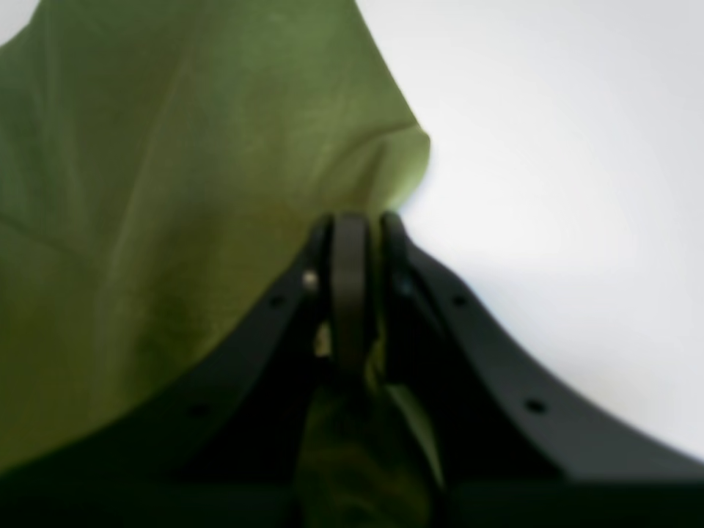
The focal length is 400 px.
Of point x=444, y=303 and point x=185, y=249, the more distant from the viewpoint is point x=185, y=249.
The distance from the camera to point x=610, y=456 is 4.8 cm.
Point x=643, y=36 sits 12.7 cm from the camera.
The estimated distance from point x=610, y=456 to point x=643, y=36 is 14.1 cm.
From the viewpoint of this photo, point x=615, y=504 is 3.7 cm away.
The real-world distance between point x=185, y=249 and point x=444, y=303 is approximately 9.2 cm.
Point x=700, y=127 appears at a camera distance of 11.7 cm.
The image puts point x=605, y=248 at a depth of 11.7 cm.
